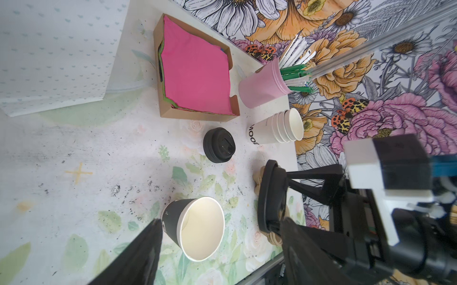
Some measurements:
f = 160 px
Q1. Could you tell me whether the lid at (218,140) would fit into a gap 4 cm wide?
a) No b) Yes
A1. a

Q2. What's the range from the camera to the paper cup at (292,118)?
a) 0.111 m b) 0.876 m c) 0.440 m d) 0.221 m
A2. c

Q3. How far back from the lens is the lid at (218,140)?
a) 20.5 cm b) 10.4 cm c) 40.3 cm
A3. c

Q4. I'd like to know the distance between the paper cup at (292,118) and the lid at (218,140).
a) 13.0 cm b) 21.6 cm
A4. b

